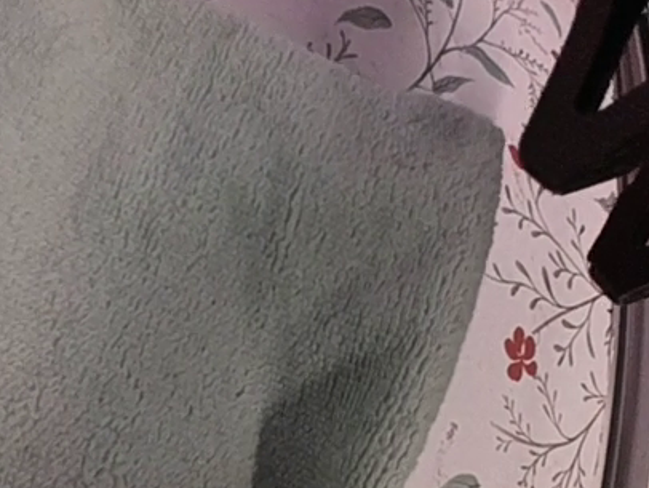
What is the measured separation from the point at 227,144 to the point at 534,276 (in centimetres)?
12.0

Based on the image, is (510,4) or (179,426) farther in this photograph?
(510,4)

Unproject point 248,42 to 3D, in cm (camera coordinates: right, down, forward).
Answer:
(-2.0, -5.3, 13.6)

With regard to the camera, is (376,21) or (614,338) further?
(614,338)

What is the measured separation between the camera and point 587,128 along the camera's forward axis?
8.8cm

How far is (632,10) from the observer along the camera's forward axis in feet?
0.313

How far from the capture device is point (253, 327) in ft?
0.369

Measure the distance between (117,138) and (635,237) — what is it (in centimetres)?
12.7

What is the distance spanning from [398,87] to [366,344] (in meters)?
0.097

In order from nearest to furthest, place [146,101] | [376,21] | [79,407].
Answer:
[79,407]
[146,101]
[376,21]

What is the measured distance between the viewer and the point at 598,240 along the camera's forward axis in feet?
0.434

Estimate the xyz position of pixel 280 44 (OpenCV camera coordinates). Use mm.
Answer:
(-12, -54, 141)

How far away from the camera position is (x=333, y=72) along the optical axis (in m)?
0.145

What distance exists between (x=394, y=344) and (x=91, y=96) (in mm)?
84

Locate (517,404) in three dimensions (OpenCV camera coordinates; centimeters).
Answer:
(6.0, 5.0, 15.8)

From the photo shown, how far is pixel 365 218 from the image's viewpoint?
0.129 m

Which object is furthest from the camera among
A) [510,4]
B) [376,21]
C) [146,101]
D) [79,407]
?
[510,4]

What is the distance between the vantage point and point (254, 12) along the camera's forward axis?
15.0 centimetres

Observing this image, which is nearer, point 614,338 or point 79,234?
point 79,234

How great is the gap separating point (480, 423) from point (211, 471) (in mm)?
84

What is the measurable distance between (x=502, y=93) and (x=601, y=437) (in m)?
0.144

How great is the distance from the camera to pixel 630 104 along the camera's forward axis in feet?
0.269

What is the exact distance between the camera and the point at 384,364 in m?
0.110
